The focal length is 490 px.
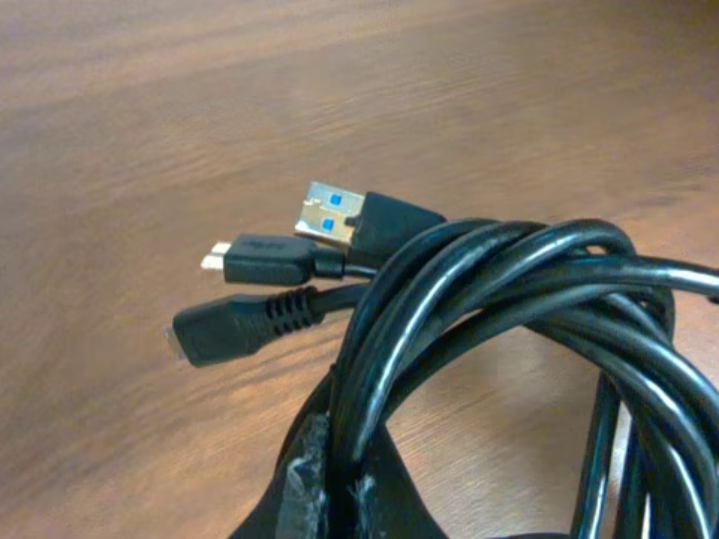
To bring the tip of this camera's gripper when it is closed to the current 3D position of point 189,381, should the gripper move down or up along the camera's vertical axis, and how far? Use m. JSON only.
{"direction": "down", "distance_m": 0.037}

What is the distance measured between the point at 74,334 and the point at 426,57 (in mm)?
392

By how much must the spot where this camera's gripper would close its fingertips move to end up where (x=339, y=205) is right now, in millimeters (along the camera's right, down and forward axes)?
(-3, -50, 31)

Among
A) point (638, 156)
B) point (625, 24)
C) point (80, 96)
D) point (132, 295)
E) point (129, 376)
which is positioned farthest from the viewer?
point (625, 24)

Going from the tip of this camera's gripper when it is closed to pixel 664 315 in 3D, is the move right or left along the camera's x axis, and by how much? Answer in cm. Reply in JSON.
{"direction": "right", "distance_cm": 6.9}

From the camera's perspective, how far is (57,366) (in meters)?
0.293

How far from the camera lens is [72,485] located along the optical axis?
268 mm

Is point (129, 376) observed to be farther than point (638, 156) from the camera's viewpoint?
No

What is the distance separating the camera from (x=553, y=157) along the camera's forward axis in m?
0.455

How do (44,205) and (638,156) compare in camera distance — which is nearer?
(44,205)

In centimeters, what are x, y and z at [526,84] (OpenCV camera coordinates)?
(16.9, -18.7, 49.2)

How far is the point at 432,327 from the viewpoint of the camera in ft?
0.303

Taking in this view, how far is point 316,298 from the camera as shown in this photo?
0.119 meters

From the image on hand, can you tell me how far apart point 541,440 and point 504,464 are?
0.034 metres

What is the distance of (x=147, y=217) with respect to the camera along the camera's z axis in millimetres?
347

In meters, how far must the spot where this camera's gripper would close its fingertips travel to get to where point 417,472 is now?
0.238

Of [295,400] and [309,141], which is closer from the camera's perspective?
[295,400]

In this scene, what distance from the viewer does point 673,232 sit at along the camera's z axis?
1.457ft

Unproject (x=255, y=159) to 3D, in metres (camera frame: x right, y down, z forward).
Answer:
(-0.083, -0.088, 0.386)

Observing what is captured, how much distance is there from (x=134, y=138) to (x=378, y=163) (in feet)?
0.636

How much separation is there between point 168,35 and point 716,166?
0.548 meters

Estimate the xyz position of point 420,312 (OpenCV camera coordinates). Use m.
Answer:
(0.011, 0.008, 0.088)

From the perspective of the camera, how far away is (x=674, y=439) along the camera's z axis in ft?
0.337

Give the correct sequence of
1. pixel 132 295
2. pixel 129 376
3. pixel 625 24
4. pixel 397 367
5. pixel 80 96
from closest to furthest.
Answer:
pixel 397 367 < pixel 129 376 < pixel 132 295 < pixel 80 96 < pixel 625 24

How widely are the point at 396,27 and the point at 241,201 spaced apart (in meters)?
0.259

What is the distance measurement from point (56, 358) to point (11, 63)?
25.0 centimetres

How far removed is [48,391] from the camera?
0.286 m
